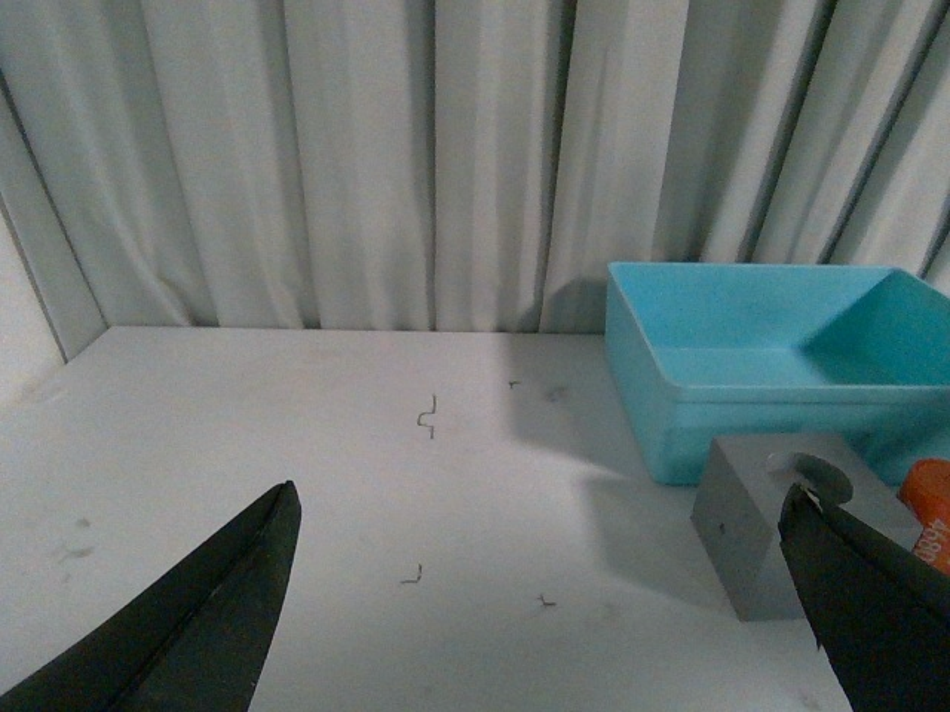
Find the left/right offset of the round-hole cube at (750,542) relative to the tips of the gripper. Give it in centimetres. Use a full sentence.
For the fingers to line up with the round-hole cube at (750,542), the hand should shift 15.9 cm right.

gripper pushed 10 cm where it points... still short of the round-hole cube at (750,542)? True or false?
True

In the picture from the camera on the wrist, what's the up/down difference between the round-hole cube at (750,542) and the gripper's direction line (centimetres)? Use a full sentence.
The vertical component of the round-hole cube at (750,542)'s offset from the gripper axis, in the wrist image, is 20.2 cm down.

